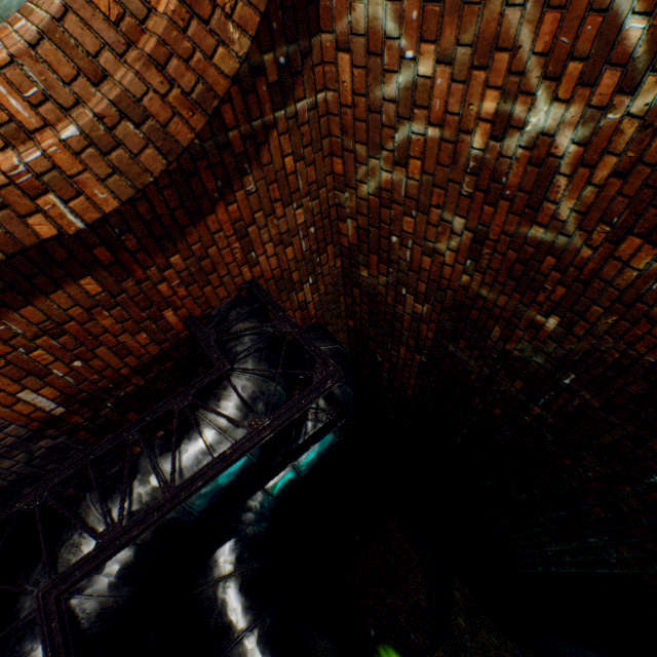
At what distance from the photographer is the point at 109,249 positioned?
2.12 metres

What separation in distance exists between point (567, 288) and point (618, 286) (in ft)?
0.88

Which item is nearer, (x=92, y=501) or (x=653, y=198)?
(x=653, y=198)

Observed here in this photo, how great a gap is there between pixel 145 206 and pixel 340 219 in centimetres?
172

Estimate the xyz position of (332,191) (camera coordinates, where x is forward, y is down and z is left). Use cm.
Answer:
(298, -125, -3)

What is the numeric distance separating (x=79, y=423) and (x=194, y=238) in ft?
6.22

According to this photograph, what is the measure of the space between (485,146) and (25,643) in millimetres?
3680

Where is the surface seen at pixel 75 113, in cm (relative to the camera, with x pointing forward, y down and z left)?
(165, -108, 127)

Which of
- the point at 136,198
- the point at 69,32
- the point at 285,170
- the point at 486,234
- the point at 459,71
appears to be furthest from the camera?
the point at 285,170

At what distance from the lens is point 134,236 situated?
2.17 m

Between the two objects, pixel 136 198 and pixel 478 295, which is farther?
pixel 478 295

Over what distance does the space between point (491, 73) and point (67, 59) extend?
2.06 metres

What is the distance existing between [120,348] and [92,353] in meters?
0.18

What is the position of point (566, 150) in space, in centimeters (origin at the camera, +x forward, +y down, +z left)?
(166, -90, -120)

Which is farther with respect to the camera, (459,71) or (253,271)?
(253,271)

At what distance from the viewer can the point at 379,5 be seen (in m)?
1.80

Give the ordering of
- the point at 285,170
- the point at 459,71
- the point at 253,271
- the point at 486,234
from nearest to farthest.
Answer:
the point at 459,71 < the point at 486,234 < the point at 285,170 < the point at 253,271

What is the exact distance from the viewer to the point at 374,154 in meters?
2.47

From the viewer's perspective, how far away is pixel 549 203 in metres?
1.86

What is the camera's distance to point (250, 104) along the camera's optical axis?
2117 millimetres

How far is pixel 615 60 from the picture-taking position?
1348 millimetres

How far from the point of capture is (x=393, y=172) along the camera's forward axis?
2.47 meters

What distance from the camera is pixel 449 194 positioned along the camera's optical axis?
229cm
